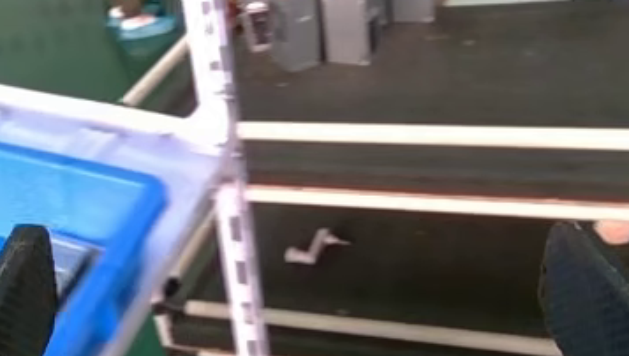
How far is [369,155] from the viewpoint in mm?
1098

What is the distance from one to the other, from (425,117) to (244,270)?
1.923 feet

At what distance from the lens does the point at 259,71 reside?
145.6 centimetres

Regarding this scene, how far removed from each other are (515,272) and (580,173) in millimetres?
418

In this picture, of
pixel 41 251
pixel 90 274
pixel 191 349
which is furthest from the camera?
pixel 191 349

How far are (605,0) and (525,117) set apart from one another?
0.512 m

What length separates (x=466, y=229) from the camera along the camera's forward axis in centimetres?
153.7

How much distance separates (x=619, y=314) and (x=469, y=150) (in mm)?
957

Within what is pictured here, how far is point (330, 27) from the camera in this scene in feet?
4.725

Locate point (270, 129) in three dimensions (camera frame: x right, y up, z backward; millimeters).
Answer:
(-66, 69, -1107)

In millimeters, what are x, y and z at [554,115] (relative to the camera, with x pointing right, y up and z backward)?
(355, 92, -1184)

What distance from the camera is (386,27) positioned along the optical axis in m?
1.540

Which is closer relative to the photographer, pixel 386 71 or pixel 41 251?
pixel 41 251

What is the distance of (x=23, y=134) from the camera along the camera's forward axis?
64.2 cm

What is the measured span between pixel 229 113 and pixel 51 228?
17.9cm

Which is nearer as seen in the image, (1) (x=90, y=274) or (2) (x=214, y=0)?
(1) (x=90, y=274)

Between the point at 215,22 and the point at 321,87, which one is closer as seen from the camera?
the point at 215,22

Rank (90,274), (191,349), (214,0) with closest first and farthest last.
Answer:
1. (90,274)
2. (214,0)
3. (191,349)

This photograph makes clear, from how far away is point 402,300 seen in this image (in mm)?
1356

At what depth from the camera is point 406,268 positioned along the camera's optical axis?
1428 millimetres

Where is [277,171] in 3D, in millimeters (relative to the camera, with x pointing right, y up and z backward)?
(-57, 8, -1138)

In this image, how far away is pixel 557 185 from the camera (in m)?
1.035

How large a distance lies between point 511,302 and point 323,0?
0.634 metres
